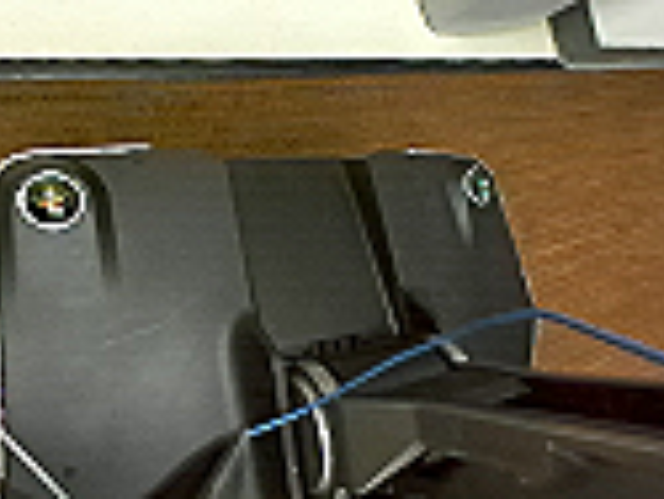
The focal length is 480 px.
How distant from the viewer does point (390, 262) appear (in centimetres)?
60.2

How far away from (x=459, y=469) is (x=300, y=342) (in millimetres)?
244

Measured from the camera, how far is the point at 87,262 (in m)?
0.44

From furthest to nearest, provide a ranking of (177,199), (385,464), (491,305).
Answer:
(491,305)
(177,199)
(385,464)

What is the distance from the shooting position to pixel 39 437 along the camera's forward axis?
1.284ft

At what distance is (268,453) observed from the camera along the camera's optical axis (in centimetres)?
45.0

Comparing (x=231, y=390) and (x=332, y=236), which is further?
(x=332, y=236)

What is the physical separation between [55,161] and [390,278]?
15.11 inches

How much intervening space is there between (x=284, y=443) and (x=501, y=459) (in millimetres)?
233

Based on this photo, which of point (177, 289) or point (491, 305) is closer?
point (177, 289)

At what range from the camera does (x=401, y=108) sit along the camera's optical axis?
95.4 cm

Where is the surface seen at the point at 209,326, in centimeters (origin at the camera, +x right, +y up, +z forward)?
(-12.0, -7.5, 47.0)

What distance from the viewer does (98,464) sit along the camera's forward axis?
40.6 centimetres

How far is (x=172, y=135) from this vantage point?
71.7 centimetres

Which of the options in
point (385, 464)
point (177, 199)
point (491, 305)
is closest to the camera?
point (385, 464)

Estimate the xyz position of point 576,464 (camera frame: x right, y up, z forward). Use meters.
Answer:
(0.113, -0.099, 0.226)

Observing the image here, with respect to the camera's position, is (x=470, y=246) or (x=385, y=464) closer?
(x=385, y=464)

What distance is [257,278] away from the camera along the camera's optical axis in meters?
0.54

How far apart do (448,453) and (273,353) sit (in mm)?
208

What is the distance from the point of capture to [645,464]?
20.8 cm

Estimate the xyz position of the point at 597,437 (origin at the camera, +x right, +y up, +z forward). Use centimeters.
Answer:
(12.2, -8.7, 22.5)

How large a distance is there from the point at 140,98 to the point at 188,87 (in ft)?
0.28

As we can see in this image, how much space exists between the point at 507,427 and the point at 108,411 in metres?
0.33
